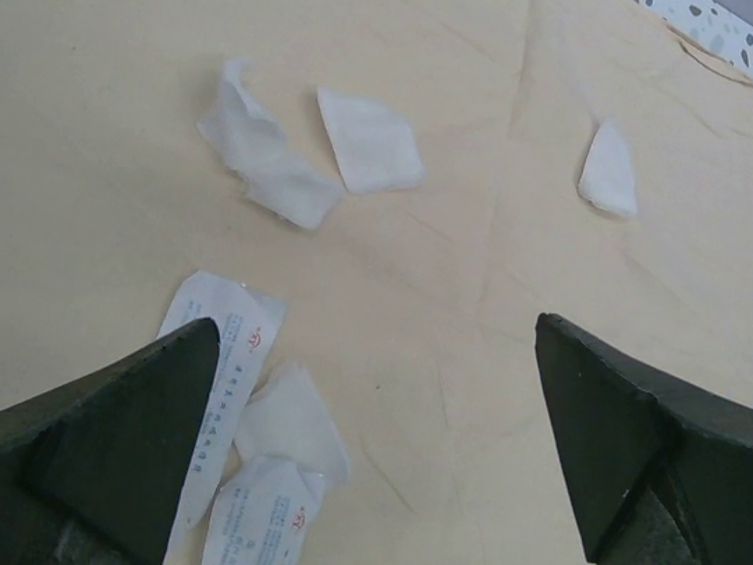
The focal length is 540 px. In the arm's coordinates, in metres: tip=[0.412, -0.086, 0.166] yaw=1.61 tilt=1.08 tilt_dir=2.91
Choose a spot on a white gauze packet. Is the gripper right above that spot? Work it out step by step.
White gauze packet: pixel (288, 440)
Where the gripper would land: (258, 328)
Offset right in the image: about 0.019 m
Offset up in the image: about -0.056 m
Image right, in the arm's axes = (cos(yaw), sin(yaw)) = (cos(1.61), sin(1.61)) = (-0.039, 0.999)
Image up, in the arm's axes = (-sin(yaw), cos(yaw)) = (-0.999, -0.039)
Move = offset right * image right + offset up * image up = 0.019 * (-0.039, 0.999) + (-0.056) * (-0.999, -0.039) = (0.055, 0.021) m
Goal = tip + move = (0.412, -0.086) + (0.055, 0.021) = (0.467, -0.065) m
Distance to move = sqrt(0.055^2 + 0.021^2) = 0.059 m
Lined up (within 0.02 m)? 0.059 >= 0.02, so no
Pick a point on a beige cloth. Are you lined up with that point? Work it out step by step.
Beige cloth: pixel (102, 9)
Where the gripper would land: (258, 328)
Offset right in the image: about -0.083 m
Offset up in the image: about 0.154 m
Image right, in the arm's axes = (cos(yaw), sin(yaw)) = (cos(1.61), sin(1.61)) = (-0.039, 0.999)
Image up, in the arm's axes = (-sin(yaw), cos(yaw)) = (-0.999, -0.039)
Move = offset right * image right + offset up * image up = -0.083 * (-0.039, 0.999) + 0.154 * (-0.999, -0.039) = (-0.151, -0.089) m
Goal = tip + move = (0.412, -0.086) + (-0.151, -0.089) = (0.261, -0.175) m
Distance to move = sqrt((-0.151)^2 + (-0.089)^2) = 0.175 m
Lined up (within 0.02 m)? 0.175 >= 0.02, so no
